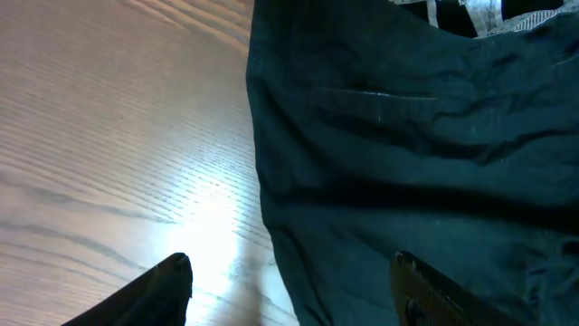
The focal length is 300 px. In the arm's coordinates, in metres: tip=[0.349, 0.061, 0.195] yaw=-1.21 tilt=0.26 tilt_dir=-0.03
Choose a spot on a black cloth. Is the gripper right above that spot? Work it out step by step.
Black cloth: at (417, 118)
Where the gripper would land: (270, 154)
Offset right in the image ≈ 0.147 m
Offset up in the image ≈ 0.036 m
Image right, in the arm's axes = (cos(yaw), sin(yaw)) = (cos(-1.21), sin(-1.21)) = (0.353, -0.936)
Image up, in the arm's axes = (-sin(yaw), cos(yaw)) = (0.936, 0.353)
Move = offset right × image right + offset up × image up = 0.147 × (0.353, -0.936) + 0.036 × (0.936, 0.353) = (0.086, -0.125) m
New position = tip + move = (0.349, 0.061) + (0.086, -0.125) = (0.435, -0.064) m
Distance to move = √(0.086² + (-0.125)²) = 0.152 m
Lined up (within 0.02 m)? 0.152 ≥ 0.02, so no
